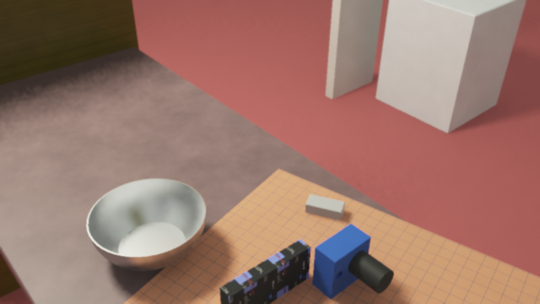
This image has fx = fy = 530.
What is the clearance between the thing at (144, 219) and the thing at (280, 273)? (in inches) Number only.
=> 3.5
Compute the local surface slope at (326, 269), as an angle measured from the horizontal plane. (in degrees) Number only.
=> 90
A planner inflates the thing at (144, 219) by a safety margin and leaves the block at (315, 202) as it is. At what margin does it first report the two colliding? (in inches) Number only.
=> 6.6
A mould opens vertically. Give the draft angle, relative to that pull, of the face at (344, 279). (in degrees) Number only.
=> 1
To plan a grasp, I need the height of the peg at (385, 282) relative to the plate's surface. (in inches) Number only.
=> 1.9
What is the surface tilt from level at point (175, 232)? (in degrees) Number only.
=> 1
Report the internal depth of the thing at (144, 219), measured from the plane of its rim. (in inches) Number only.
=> 2.4
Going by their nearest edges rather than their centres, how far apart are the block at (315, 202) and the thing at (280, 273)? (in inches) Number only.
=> 4.8
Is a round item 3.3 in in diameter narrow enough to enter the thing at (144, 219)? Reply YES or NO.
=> YES
